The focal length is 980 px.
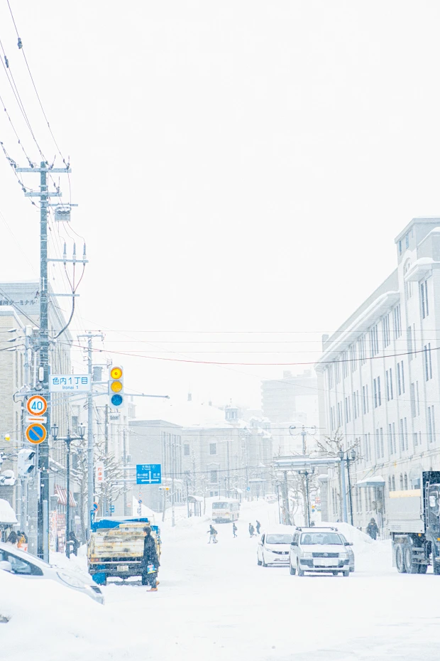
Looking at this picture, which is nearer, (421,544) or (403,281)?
(421,544)

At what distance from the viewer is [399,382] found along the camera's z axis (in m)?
67.7

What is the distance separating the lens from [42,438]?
83.6 ft

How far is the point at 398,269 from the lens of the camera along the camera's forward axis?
220 feet

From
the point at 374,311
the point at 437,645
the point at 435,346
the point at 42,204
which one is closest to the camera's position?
the point at 437,645

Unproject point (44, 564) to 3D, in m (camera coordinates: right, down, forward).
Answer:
(-2.57, 3.43, 14.32)

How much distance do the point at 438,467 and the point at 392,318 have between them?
51.8 ft

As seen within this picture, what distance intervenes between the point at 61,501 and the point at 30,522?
1658 cm

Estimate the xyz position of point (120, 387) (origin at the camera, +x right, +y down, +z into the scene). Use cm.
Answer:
(-245, 140, 2394)

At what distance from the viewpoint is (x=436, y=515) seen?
27993mm

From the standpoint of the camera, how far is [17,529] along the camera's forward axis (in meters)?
57.7

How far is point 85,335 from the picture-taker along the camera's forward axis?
53851 mm

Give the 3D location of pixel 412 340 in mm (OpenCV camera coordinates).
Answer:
(12486, 621, 63301)

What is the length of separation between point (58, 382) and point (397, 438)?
44.9 metres

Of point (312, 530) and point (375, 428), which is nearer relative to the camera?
point (312, 530)

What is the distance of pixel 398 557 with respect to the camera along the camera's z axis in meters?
31.2

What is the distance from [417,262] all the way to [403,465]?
48.0 feet

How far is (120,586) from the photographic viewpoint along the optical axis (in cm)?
2636

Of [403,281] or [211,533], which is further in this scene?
[211,533]

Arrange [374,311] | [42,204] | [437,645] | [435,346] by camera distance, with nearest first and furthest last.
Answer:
[437,645], [42,204], [435,346], [374,311]

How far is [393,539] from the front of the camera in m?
31.9

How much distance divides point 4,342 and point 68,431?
866 cm

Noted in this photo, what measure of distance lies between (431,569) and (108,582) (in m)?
12.0
